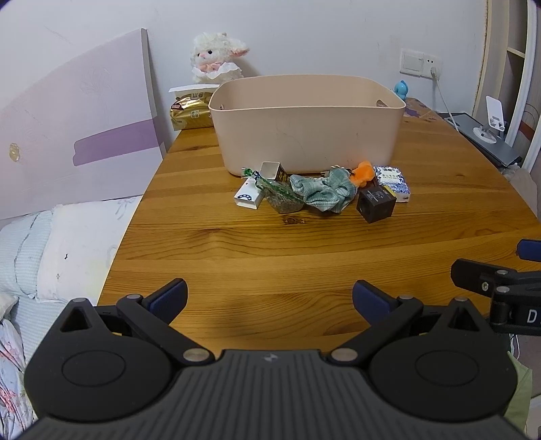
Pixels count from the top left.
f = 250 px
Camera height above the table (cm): 22.4
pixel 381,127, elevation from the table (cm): 8.6
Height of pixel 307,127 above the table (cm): 8.8
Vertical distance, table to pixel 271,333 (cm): 0.0
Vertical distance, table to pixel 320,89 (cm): 8.5
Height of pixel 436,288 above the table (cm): 0.0
